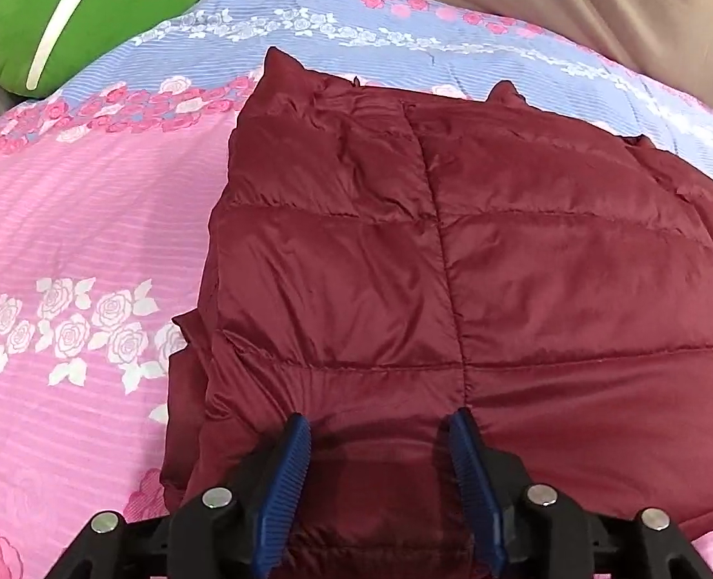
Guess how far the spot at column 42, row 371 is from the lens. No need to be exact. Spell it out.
Fourteen centimetres.
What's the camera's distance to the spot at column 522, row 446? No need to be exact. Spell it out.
Eleven centimetres.
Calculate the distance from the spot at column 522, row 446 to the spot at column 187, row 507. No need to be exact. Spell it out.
Ten centimetres.
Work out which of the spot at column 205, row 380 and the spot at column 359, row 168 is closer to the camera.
The spot at column 205, row 380.
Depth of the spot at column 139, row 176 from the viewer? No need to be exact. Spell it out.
Twenty-five centimetres.
